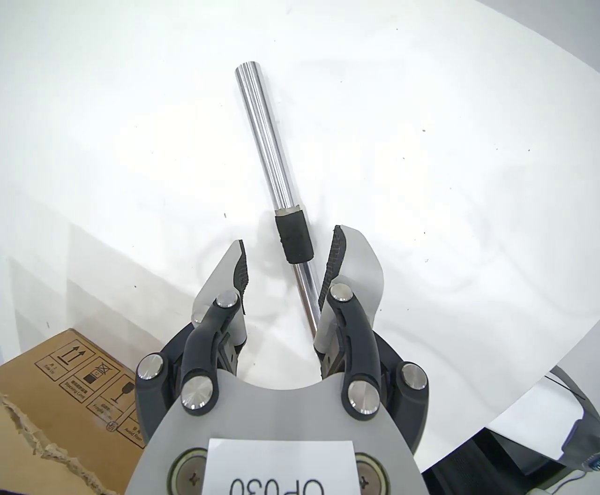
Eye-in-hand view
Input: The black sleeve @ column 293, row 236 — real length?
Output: 0.036 meters
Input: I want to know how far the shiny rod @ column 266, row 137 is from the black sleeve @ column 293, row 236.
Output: 0.061 meters
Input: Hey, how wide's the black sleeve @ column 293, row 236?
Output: 0.018 meters
